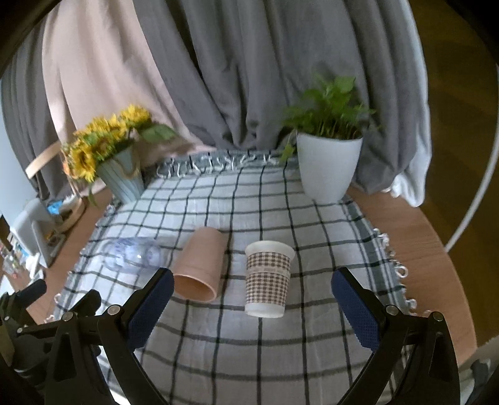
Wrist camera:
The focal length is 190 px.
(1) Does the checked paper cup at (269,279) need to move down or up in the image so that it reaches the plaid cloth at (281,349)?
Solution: down
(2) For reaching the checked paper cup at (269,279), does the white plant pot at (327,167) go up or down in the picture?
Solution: down
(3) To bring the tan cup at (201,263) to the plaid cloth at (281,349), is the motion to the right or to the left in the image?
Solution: right
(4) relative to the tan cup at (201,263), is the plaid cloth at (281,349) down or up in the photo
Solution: down
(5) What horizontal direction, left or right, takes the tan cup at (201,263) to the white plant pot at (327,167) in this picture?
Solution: right
